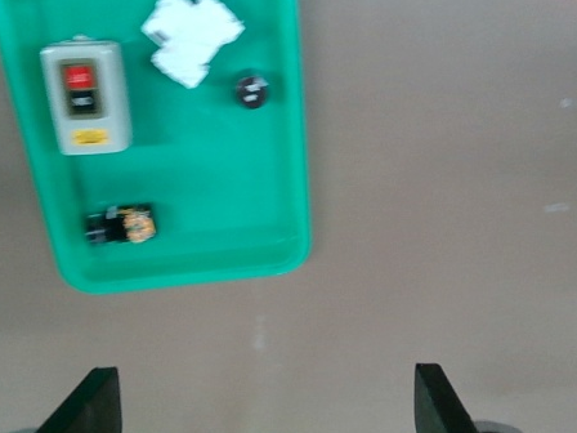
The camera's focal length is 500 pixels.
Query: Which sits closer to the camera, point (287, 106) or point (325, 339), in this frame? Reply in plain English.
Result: Should be point (287, 106).
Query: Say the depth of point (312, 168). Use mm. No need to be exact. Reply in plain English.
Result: 537 mm from the camera.
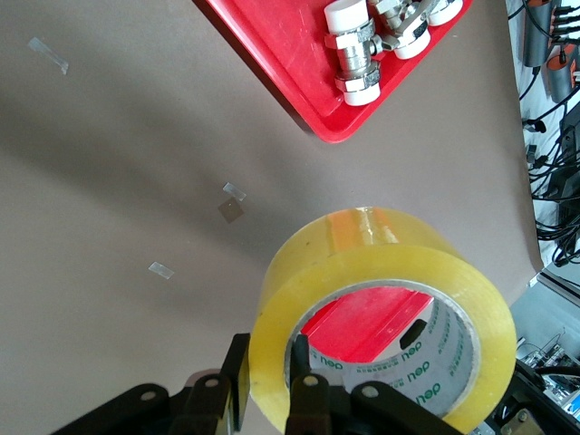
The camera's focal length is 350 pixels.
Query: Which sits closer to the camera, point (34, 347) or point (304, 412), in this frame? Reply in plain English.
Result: Should be point (304, 412).
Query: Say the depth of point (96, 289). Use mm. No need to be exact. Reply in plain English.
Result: 399 mm from the camera.
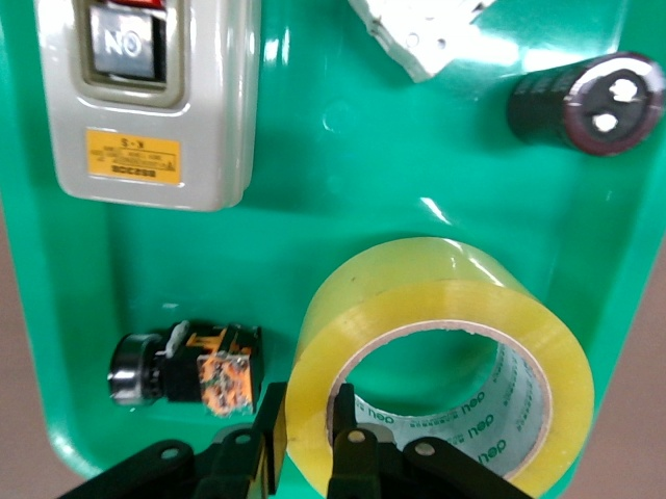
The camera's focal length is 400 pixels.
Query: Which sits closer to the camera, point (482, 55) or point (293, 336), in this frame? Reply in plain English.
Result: Should be point (482, 55).
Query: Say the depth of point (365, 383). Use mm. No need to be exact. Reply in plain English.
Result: 217 mm from the camera.
